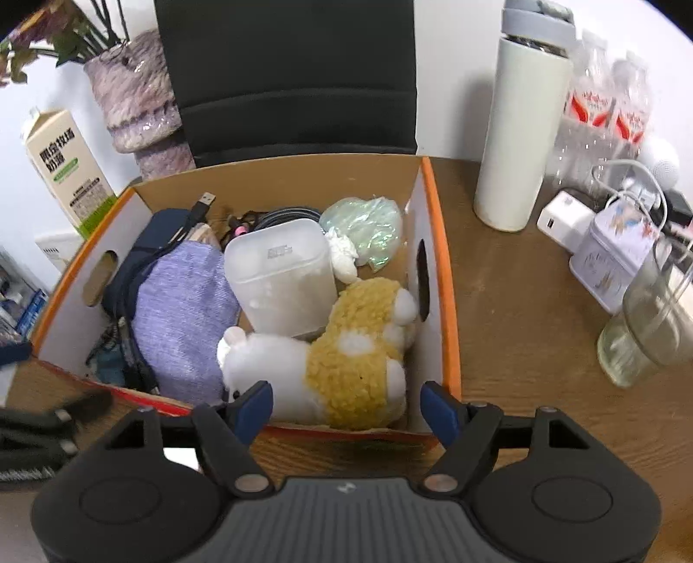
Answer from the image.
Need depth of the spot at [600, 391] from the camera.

Seen from the camera, the spot at [600, 391] lies at a depth of 19.0cm.

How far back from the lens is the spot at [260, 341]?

From the lens, the spot at [260, 341] is about 18.6cm away.

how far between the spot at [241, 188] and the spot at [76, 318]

The spot at [76, 318] lies at a distance from the spot at [241, 188] of about 20.5cm.

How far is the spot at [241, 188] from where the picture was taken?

Measured from the camera, the spot at [241, 188] is 28.9cm away.

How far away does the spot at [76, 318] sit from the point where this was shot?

Seen from the camera, the spot at [76, 318] lies at a depth of 21.6cm.

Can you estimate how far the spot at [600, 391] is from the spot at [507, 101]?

From the spot at [507, 101] to the spot at [600, 391] it is 23.7cm.

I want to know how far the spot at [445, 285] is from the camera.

The spot at [445, 285] lies at roughly 17.1cm from the camera.

